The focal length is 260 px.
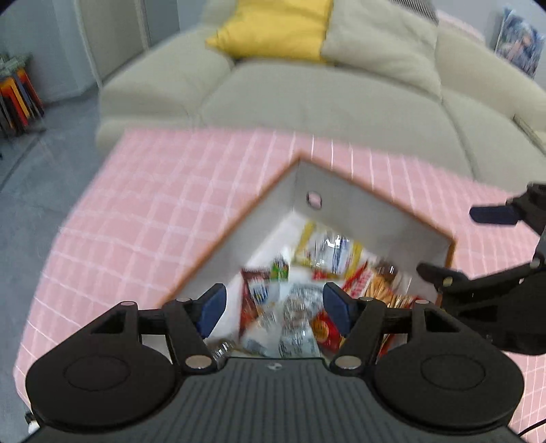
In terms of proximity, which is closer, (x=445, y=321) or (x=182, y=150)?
(x=445, y=321)

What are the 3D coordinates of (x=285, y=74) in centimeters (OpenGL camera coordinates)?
(3.3, 43.7, -62.9)

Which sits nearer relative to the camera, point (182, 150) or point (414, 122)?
point (182, 150)

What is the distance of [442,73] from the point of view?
73.3cm

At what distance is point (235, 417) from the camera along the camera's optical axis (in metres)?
0.042

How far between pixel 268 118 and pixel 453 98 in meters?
0.744

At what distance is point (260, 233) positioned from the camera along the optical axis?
31.2 cm

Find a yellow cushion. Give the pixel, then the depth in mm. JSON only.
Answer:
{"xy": [276, 26], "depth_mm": 626}

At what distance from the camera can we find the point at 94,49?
126.6 cm

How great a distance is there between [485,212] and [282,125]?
44.0 cm

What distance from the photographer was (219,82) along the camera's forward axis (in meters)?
0.639

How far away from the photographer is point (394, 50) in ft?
1.946

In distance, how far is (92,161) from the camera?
100.2 cm

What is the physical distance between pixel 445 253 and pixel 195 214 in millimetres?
338

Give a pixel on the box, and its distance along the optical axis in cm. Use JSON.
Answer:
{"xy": [239, 221], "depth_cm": 23.9}

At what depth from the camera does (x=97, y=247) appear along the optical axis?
0.323 metres

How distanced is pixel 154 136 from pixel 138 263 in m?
0.301

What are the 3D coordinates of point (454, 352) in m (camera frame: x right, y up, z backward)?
(0.052, -0.036, -0.053)

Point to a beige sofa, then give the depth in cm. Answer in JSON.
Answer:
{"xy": [306, 99], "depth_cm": 56.0}

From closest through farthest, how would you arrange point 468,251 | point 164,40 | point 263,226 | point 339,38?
point 263,226, point 468,251, point 339,38, point 164,40
